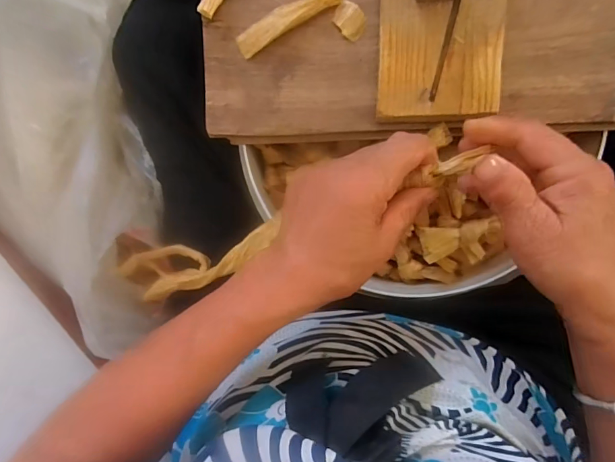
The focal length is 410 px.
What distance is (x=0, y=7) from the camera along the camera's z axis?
1.125 ft

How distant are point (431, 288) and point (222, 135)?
0.229 m

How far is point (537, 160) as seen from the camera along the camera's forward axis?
25.4 centimetres

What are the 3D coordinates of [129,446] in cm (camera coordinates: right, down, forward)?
(-10.7, 12.9, 23.9)

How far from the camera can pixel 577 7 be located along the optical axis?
1.079ft

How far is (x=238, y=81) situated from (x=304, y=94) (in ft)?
0.187

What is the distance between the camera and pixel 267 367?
0.318 metres

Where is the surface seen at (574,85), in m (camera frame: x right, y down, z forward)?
(0.203, -0.111, 0.333)

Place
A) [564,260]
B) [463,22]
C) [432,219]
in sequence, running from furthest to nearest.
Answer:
[432,219] > [463,22] > [564,260]

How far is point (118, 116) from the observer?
1.262ft

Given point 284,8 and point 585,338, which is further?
point 284,8

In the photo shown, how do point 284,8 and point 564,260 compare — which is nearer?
point 564,260

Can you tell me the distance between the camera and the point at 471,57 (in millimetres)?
319

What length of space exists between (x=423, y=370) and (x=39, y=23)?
421 mm

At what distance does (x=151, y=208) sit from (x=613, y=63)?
0.403 metres

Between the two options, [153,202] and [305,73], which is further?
[153,202]

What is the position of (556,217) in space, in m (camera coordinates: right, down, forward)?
(0.136, -0.007, 0.235)

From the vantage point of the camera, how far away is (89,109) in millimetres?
369

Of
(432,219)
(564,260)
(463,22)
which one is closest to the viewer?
(564,260)

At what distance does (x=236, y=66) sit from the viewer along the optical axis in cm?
35.0

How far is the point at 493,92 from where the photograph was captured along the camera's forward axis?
0.319 metres

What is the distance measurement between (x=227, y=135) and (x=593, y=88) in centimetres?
28.8

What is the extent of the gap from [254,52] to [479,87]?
6.97 inches
